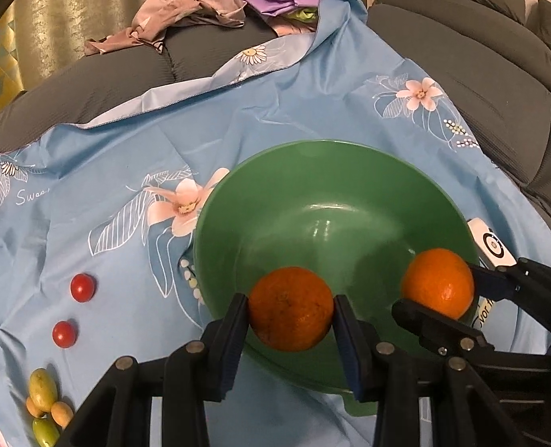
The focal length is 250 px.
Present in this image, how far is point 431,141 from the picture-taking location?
1.302 feet

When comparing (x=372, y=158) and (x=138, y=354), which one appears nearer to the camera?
(x=138, y=354)

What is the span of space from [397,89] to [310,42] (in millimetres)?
232

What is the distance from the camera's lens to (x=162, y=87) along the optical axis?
1.316ft

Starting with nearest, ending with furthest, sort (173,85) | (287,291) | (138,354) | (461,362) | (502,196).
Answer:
1. (461,362)
2. (287,291)
3. (138,354)
4. (502,196)
5. (173,85)

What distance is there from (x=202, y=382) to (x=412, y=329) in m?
0.104

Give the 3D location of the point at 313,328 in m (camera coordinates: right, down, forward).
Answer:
(0.016, 0.044, 0.096)

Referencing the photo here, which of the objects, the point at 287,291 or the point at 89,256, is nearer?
the point at 287,291

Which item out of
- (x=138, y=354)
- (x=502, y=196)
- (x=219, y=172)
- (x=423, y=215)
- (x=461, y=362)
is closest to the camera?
(x=461, y=362)

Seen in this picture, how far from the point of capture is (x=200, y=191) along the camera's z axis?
26.7 cm

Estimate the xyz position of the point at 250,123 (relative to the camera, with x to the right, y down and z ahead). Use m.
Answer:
(-0.042, -0.160, 0.369)

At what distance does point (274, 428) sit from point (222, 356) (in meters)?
0.110

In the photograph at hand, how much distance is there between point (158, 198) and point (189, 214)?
4.3cm

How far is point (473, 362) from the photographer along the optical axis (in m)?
0.061

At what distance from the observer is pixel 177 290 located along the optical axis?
205 mm

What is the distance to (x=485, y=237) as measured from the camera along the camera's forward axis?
23.1cm

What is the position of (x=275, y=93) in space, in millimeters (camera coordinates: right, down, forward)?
(-4, -248, 423)

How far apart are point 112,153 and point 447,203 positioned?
49.5 cm

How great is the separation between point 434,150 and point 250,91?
38.1 cm

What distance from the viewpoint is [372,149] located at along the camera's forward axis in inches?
8.50

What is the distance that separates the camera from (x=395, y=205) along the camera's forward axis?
0.741 ft

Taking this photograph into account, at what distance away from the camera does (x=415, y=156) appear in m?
0.367

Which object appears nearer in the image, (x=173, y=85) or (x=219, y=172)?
(x=219, y=172)
